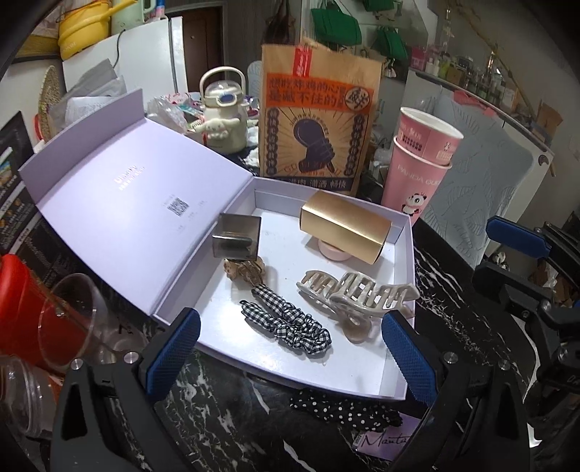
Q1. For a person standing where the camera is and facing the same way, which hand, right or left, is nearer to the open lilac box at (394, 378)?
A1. Right.

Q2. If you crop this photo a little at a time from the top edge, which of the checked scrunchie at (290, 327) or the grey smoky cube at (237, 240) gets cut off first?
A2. The grey smoky cube.

